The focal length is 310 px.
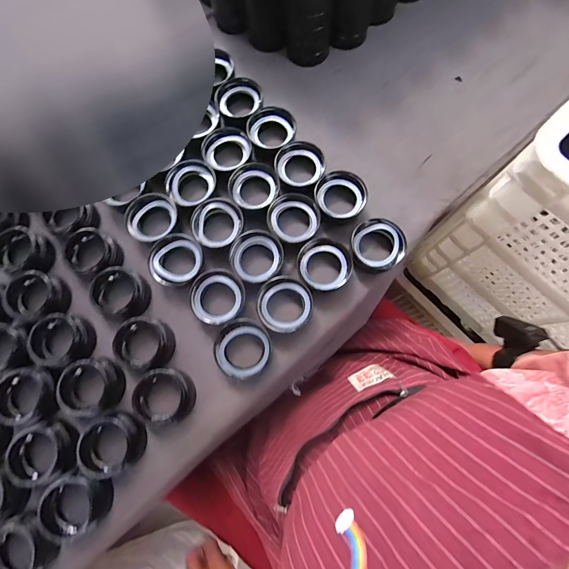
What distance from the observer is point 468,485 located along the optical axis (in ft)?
0.665

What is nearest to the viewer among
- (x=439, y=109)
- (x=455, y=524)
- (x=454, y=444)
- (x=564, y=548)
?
(x=564, y=548)

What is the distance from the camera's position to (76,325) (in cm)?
37.6

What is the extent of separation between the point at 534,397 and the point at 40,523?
0.482m

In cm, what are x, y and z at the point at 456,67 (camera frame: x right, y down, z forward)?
(27.5, -34.8, 51.1)

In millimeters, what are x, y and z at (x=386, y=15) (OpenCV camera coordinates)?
(162, -429, 509)

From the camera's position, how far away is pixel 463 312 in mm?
687

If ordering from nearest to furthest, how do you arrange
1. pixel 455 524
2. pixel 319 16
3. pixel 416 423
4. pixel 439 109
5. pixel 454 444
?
pixel 455 524 → pixel 454 444 → pixel 416 423 → pixel 319 16 → pixel 439 109

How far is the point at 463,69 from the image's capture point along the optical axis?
50.9 cm

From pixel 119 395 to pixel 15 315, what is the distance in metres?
0.161

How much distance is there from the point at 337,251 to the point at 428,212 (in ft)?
0.501

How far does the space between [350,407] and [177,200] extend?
34.8 centimetres

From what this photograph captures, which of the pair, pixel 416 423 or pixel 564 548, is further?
pixel 416 423

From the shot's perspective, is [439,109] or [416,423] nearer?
[416,423]

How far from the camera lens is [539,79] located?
19.35 inches

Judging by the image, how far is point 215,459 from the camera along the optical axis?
466 millimetres

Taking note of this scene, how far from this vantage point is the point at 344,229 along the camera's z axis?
0.426m

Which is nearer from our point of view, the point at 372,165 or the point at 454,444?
the point at 454,444

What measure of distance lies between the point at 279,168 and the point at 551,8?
0.531 meters

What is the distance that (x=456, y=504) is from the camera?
19.4 centimetres

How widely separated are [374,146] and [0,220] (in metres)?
0.533

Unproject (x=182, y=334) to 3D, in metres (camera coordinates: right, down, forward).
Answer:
(-0.132, 0.064, 0.395)

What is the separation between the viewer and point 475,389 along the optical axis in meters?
0.259
